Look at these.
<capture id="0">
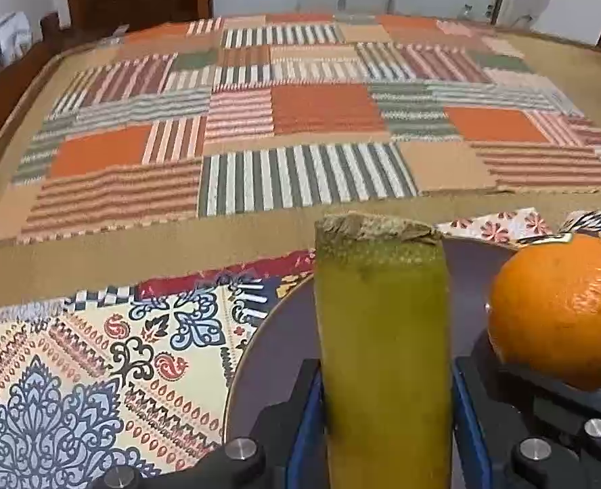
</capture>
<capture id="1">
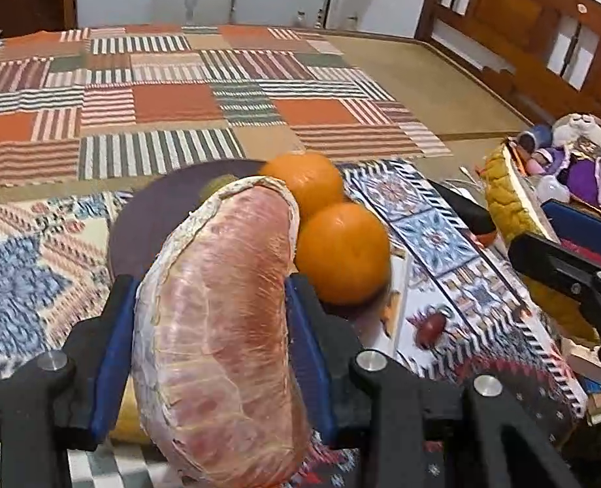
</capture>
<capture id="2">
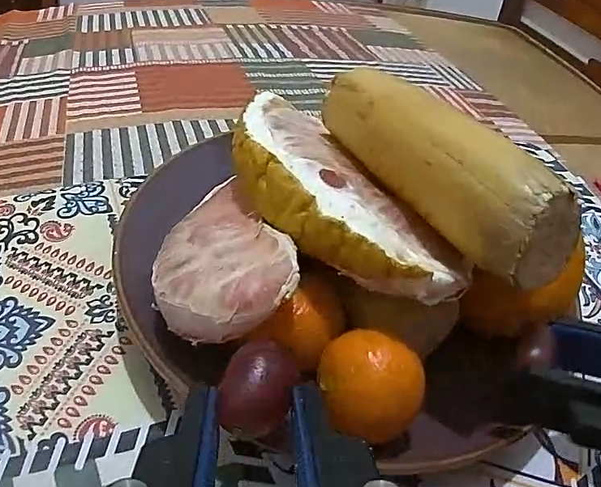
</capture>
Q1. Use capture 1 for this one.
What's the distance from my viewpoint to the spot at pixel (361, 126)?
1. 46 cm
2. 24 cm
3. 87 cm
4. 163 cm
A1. 3

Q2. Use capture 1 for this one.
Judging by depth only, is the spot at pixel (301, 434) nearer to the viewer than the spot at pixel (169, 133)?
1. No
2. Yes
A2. 2

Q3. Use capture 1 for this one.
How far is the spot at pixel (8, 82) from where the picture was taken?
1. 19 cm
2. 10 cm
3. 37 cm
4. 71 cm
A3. 4

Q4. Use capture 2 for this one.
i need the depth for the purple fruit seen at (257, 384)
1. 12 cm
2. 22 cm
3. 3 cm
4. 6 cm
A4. 1

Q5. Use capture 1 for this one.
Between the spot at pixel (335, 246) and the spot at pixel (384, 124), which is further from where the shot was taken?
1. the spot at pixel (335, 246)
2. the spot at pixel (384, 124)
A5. 2

